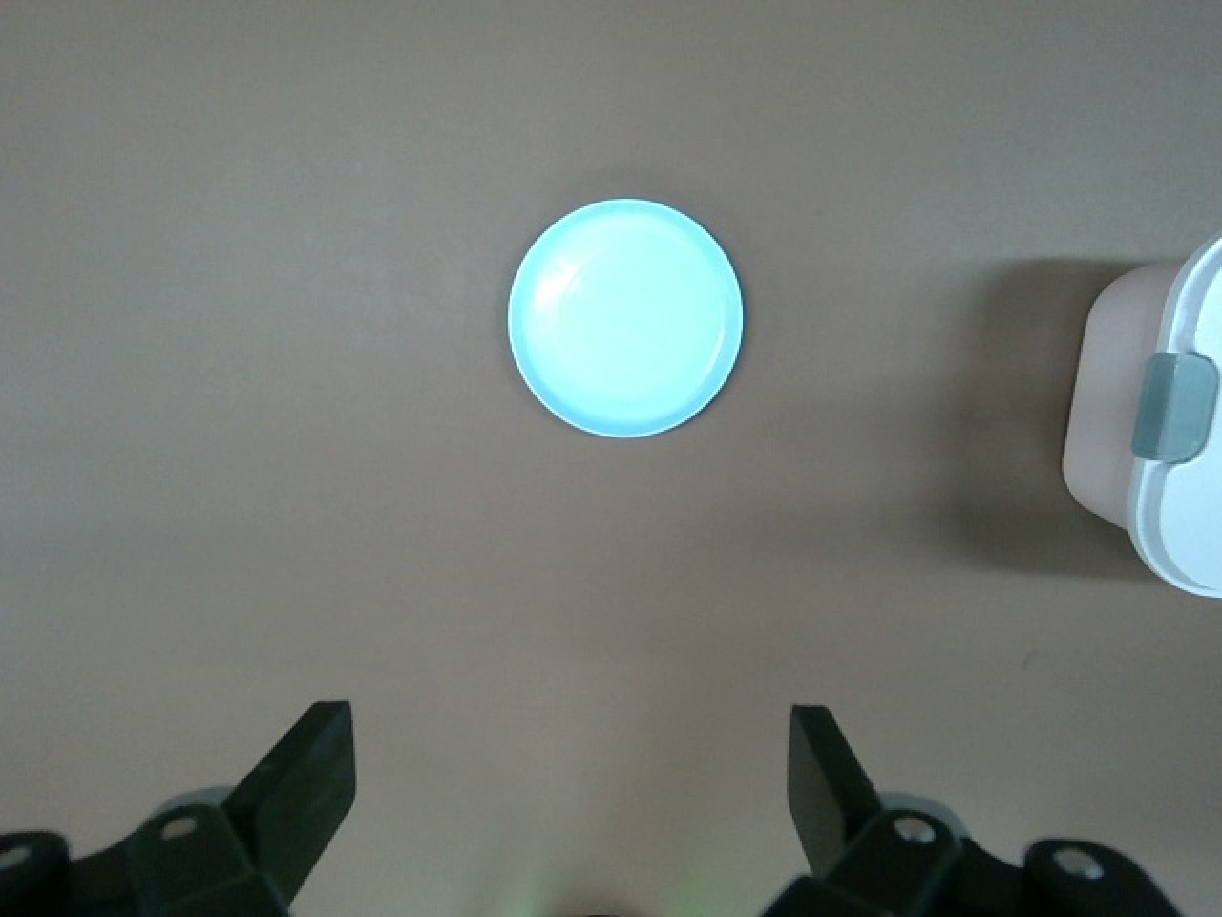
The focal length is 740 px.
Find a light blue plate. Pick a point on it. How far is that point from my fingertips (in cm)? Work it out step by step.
Where the fingertips would meet: at (570, 746), depth ≈ 16.4 cm
Light blue plate: at (625, 297), depth ≈ 58.6 cm
Ahead = object depth - fingertip depth = 58.6 - 16.4 = 42.2 cm
Right of the fingertips ≈ 1.7 cm
Down from the fingertips ≈ -19.6 cm
Straight-line distance = sqrt(ahead^2 + right^2 + down^2) = sqrt(42.2^2 + 1.7^2 + (-19.6)^2) = 46.6 cm
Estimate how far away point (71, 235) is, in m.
0.61
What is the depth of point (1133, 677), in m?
0.63
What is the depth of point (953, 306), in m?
0.58
